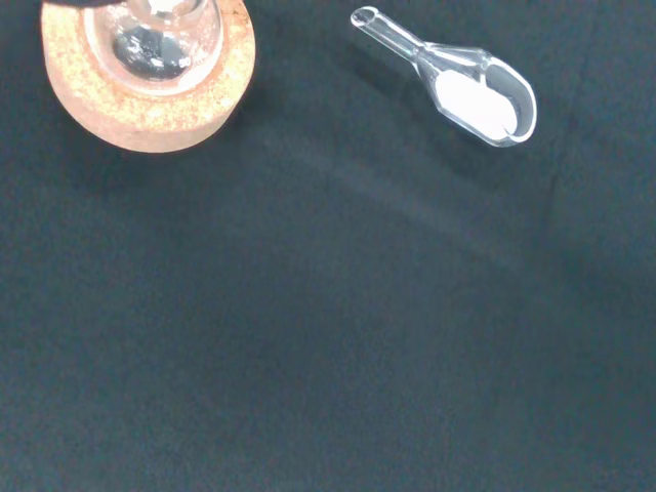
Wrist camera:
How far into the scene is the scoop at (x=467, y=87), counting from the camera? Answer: 31.4 centimeters.
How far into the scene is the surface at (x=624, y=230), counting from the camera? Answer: 35.7 centimeters.
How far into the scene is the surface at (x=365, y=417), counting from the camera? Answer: 28.2 centimeters.
